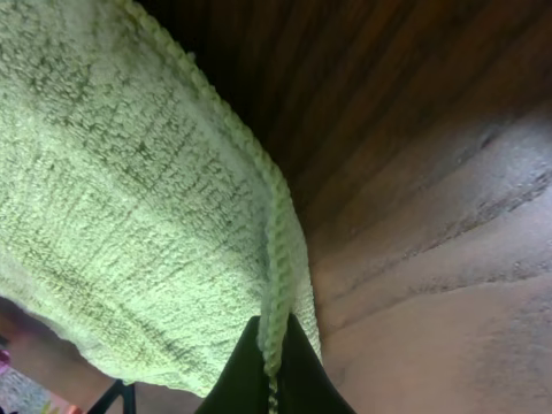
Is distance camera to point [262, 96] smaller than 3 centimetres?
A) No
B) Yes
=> A)
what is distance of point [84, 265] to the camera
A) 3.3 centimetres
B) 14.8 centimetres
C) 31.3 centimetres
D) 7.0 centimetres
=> B)
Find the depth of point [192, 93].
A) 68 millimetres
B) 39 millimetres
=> A)
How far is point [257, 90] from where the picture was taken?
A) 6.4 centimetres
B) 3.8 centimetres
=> A)
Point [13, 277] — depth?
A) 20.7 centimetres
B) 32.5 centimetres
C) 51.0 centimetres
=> A)
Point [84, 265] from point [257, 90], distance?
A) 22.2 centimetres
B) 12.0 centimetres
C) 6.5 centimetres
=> B)
